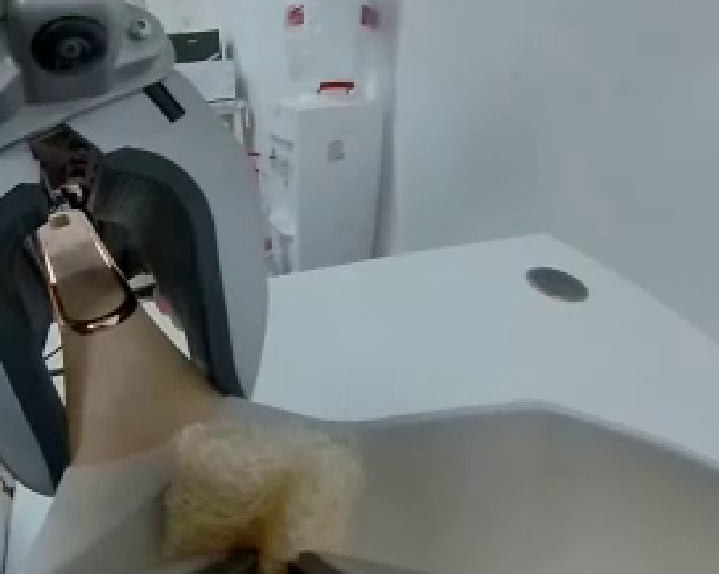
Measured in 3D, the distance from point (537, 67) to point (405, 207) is 0.55 m.
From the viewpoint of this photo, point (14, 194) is 0.08 m away.
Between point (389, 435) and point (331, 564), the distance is 0.04 m.
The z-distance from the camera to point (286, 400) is 0.26 m.
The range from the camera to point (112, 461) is 0.09 m.
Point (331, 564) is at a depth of 0.09 m.
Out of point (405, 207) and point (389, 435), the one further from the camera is point (405, 207).
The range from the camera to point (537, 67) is 0.77 m.
